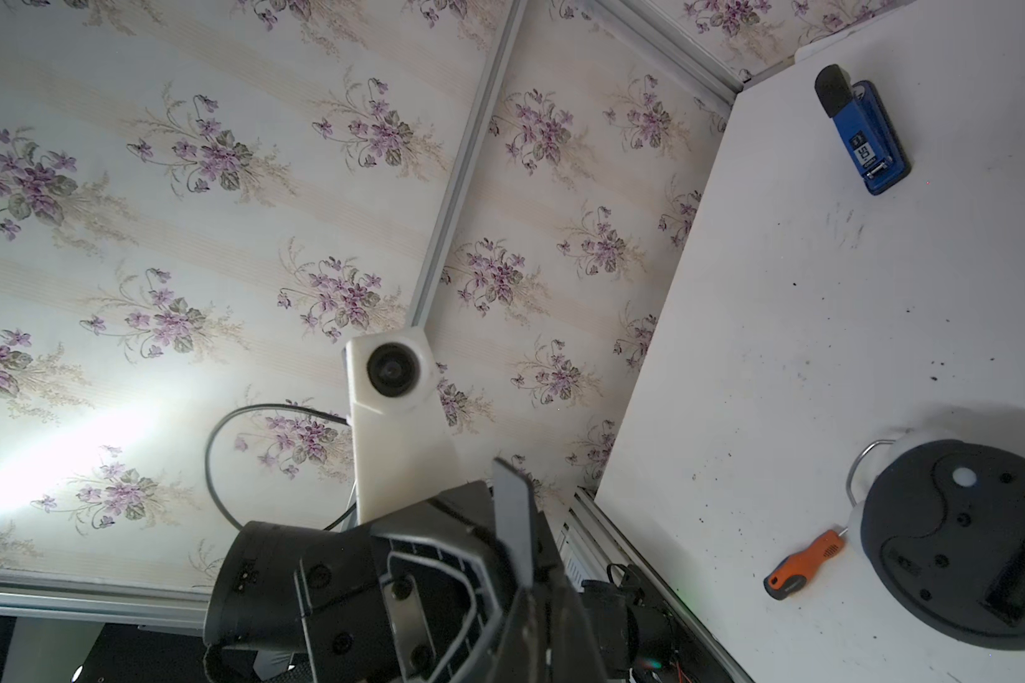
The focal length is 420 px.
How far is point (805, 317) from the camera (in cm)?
47.6
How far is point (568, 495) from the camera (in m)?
0.815
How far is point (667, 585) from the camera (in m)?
0.551
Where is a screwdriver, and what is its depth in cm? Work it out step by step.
Location: (793, 571)
Edges: (770, 595), (837, 532)
Size in pixels = √((837 - 770)² + (595 - 532)²) = 92 px
Physical size ≈ 8.2 cm
Distance from the camera = focal length × physical size / size in pixels = 420 × 8.2 / 92 = 37.4 cm
